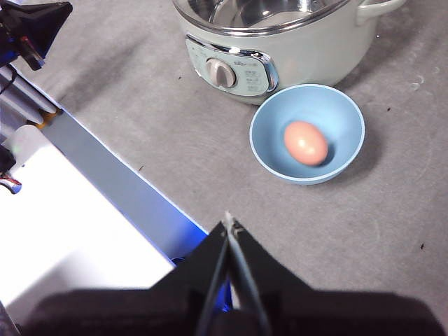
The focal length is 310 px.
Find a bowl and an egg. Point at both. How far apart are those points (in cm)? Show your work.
Bowl: at (269, 150), depth ~ 37.4 cm
Egg: at (306, 143), depth ~ 35.0 cm
Offset in the image plane ~ 3.8 cm
Depth offset = 37.4 - 35.0 = 2.4 cm
Distance = sqrt(offset in the image plane**2 + depth offset**2) = sqrt(3.8**2 + 2.4**2) = 4.5 cm
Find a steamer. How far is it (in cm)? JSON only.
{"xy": [307, 56], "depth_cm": 33.0}
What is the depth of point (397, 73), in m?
0.40
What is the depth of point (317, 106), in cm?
37.3
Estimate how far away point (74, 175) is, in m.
0.46
